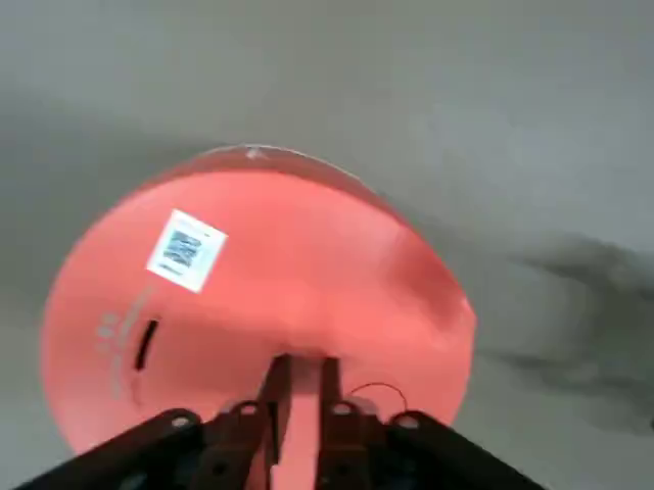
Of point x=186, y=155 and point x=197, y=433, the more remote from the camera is point x=186, y=155.
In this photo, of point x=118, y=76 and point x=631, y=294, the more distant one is point x=631, y=294.
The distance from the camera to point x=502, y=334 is 0.38 metres.
